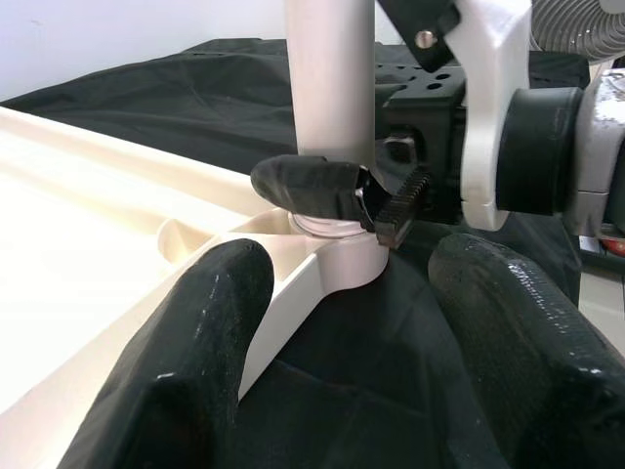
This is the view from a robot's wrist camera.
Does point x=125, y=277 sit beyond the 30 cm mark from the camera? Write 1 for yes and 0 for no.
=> 0
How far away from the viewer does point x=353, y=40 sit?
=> 14.9 cm
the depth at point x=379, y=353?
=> 16.6 cm
